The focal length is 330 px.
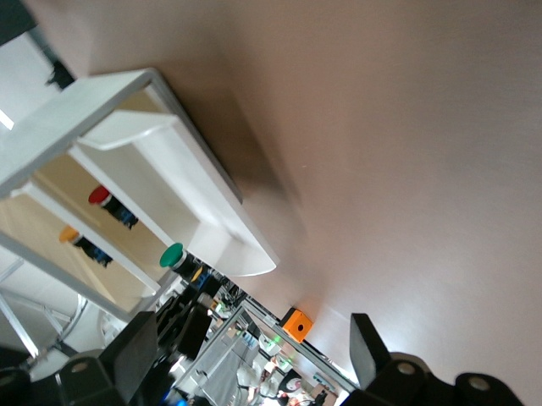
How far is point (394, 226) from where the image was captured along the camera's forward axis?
355mm

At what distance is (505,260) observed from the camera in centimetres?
28.1

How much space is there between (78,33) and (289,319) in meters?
0.891

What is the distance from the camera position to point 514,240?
0.259 meters

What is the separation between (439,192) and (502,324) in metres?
0.195

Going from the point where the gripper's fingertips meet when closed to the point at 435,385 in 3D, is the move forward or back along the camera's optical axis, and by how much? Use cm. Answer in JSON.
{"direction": "back", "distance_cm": 6.2}

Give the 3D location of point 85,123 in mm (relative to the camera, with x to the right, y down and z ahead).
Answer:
(-233, -104, 405)

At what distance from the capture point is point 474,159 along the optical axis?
0.753 feet

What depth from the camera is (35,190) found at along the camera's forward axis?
0.370 metres

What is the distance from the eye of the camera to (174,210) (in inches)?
23.25

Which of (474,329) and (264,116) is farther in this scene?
(474,329)

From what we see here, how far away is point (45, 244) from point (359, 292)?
19.02 inches

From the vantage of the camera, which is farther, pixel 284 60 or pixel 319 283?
pixel 319 283

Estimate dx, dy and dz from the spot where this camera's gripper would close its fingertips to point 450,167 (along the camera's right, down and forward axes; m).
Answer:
(0.145, -0.092, 0.084)

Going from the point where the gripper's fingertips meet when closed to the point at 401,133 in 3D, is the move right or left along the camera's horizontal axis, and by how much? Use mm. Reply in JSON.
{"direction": "right", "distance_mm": 111}

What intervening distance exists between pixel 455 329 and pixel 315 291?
0.358m

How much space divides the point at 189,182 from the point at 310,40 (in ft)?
0.964

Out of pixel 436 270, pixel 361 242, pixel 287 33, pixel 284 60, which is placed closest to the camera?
pixel 287 33

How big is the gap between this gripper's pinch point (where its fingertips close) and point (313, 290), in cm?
62.6

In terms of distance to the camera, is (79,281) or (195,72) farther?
(79,281)

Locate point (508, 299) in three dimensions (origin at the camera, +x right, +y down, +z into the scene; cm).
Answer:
(22.9, 9.0, 31.6)

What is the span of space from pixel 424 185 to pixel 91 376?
0.879 feet

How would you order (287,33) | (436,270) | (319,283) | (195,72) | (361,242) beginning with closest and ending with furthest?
(287,33) → (436,270) → (195,72) → (361,242) → (319,283)

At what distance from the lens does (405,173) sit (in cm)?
28.6

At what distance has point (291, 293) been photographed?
3.110ft

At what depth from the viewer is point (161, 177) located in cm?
55.1

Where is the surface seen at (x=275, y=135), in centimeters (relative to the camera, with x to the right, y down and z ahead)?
(0.2, -8.2, 38.0)
